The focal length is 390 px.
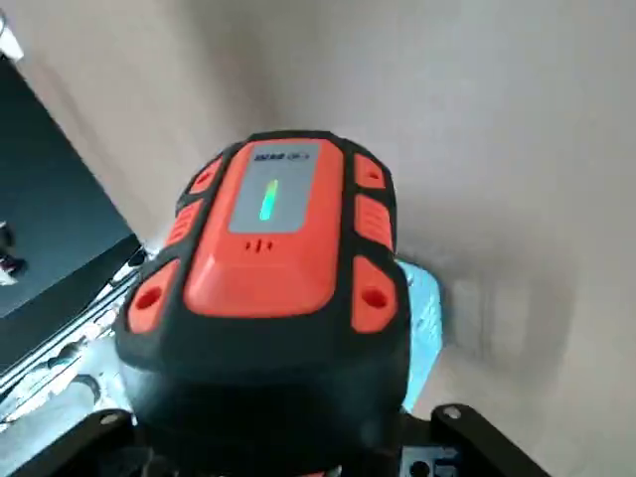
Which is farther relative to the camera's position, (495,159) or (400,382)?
(495,159)

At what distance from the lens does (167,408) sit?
71mm

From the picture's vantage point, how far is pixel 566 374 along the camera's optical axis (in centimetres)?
44.5

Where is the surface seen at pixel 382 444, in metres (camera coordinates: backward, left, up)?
(-0.085, -0.014, -0.045)

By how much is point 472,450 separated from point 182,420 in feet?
0.222

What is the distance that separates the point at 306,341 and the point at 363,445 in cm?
2.9

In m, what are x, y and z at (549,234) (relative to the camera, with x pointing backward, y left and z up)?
(-0.349, -0.210, 0.006)

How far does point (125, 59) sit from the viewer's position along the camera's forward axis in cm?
68.2

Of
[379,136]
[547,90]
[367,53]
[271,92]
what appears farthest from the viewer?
[271,92]

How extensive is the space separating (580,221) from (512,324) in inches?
6.89

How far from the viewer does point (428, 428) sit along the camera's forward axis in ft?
0.344

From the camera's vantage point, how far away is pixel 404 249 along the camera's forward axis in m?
0.500

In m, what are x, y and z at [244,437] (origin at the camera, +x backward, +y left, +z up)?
(-0.071, 0.014, -0.037)

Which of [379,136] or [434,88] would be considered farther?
[379,136]

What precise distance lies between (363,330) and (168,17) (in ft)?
1.949

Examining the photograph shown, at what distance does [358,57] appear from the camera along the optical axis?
366 millimetres

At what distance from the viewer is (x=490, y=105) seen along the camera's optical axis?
313 mm

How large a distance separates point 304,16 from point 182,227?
356 millimetres

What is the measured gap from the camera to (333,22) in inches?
14.19

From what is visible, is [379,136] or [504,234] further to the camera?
[379,136]

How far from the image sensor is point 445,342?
22.48 inches

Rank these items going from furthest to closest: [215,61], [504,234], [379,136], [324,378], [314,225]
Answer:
[215,61]
[379,136]
[504,234]
[314,225]
[324,378]

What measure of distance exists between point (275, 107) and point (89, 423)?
0.451 metres
